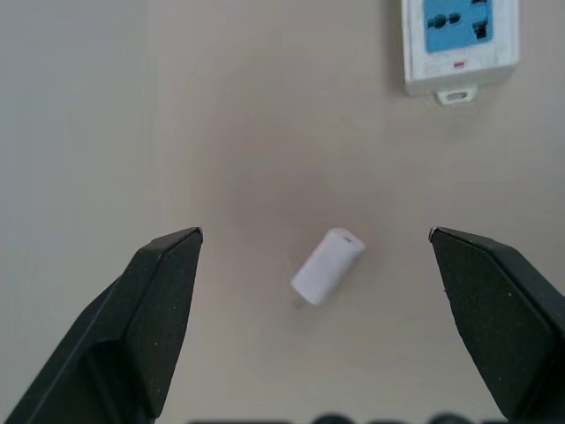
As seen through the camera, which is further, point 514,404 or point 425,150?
point 425,150

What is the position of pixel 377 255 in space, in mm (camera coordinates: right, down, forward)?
(63, 28, 229)

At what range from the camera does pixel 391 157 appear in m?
0.227

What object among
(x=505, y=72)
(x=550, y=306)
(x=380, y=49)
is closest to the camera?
(x=550, y=306)

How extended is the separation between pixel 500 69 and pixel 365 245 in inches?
4.96

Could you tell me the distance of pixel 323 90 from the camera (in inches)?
9.57

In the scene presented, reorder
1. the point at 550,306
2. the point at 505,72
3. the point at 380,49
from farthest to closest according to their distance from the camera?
the point at 380,49 > the point at 505,72 > the point at 550,306

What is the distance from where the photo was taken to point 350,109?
236 mm

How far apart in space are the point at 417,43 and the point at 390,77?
3.3cm

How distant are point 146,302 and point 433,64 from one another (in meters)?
0.195

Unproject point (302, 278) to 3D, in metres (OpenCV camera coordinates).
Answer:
(0.014, 0.046, 0.247)

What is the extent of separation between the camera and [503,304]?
70 millimetres

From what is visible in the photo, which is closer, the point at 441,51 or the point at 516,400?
the point at 516,400

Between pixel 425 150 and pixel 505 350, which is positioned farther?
pixel 425 150

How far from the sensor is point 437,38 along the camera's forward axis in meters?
0.188

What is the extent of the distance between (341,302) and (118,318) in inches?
7.81

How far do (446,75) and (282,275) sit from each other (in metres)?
0.167

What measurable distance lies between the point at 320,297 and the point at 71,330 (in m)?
0.199

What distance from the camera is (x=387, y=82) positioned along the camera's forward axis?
0.225 m

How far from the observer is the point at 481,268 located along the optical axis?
77 mm

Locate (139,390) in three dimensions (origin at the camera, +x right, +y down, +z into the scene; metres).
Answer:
(-0.027, 0.033, 0.064)

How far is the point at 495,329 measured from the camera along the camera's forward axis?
7.3cm

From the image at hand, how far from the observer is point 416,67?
0.643ft
